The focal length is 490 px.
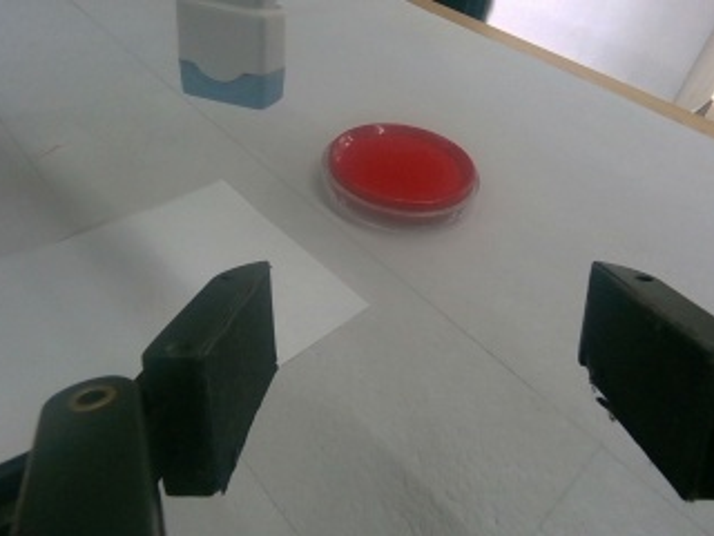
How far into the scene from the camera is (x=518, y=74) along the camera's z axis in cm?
38.2

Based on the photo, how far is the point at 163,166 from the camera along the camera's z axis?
9.68 inches

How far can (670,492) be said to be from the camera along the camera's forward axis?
147 millimetres

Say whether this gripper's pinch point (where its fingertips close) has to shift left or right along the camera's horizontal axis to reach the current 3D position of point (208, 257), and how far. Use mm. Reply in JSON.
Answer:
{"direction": "left", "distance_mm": 76}

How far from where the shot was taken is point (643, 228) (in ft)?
0.813

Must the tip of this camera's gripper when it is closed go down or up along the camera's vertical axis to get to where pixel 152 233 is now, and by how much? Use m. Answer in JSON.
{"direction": "up", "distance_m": 0.021}

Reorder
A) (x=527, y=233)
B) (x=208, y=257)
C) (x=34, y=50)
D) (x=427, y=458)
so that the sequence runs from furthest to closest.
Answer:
(x=34, y=50) > (x=527, y=233) > (x=208, y=257) > (x=427, y=458)

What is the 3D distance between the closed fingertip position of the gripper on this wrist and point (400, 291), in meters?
0.087

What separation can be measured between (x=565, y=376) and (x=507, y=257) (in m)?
0.064

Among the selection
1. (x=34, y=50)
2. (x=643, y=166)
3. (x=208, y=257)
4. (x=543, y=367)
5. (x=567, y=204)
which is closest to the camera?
(x=543, y=367)

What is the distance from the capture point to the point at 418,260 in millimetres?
214

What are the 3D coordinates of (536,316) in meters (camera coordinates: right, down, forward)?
(0.074, 0.020, 0.196)

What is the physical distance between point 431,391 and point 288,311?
6.1 centimetres

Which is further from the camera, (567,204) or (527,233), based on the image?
(567,204)

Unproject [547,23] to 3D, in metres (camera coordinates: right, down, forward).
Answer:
(0.624, -0.798, 1.540)

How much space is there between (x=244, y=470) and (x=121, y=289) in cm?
8.7

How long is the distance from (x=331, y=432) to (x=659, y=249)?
192 millimetres

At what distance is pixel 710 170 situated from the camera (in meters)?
0.302

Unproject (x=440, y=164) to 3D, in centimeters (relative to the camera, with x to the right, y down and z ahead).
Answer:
(4.4, -5.4, 25.0)

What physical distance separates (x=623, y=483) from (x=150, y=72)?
0.338m

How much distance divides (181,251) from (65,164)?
0.289 feet

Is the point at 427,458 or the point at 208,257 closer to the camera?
the point at 427,458

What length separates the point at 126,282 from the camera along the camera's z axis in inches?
7.42

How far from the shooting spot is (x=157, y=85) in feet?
1.009

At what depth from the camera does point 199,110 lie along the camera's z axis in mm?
290

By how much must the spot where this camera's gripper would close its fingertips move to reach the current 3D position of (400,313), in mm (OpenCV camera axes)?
(2, 12, 78)

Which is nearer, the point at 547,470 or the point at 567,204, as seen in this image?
the point at 547,470
